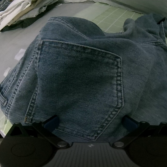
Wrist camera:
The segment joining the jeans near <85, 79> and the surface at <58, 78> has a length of 3 cm.
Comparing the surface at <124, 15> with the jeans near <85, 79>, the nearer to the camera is the jeans near <85, 79>.
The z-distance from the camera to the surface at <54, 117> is 11 cm.
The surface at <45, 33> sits 10 cm from the camera.
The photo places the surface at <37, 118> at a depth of 12 cm.
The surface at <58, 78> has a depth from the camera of 11 cm.
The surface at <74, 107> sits 12 cm from the camera.
